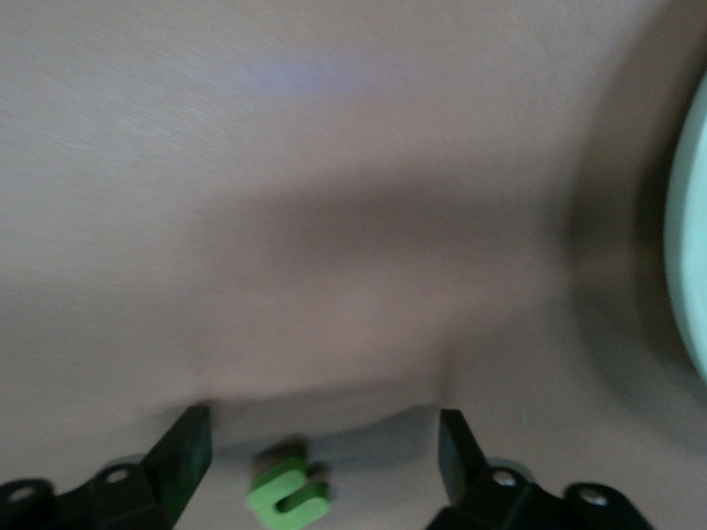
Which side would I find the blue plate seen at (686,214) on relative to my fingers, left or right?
right
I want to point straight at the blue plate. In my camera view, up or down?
up
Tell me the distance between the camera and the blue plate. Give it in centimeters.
11.3
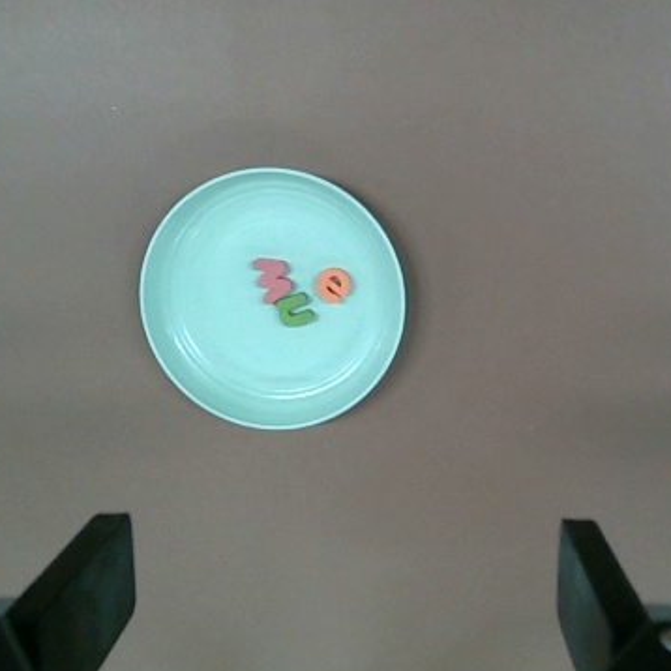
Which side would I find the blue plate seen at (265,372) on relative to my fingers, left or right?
left
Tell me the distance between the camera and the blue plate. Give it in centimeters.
56.7
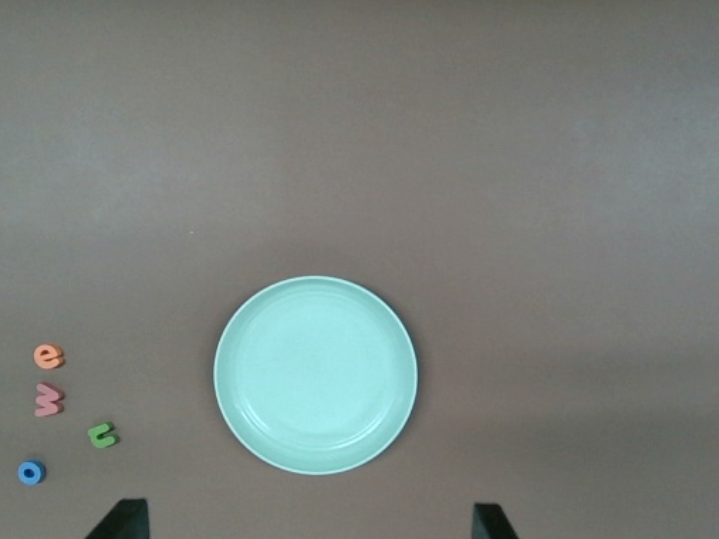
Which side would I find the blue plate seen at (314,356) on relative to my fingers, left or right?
left
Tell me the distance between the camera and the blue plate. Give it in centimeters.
55.2
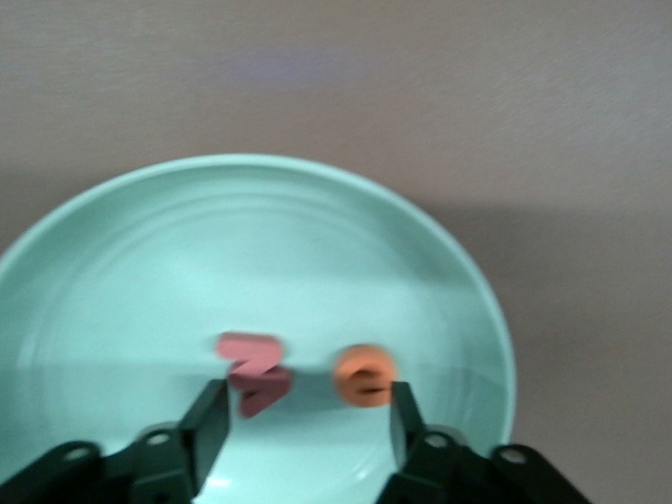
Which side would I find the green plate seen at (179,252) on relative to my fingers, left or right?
left
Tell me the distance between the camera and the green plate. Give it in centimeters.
14.8
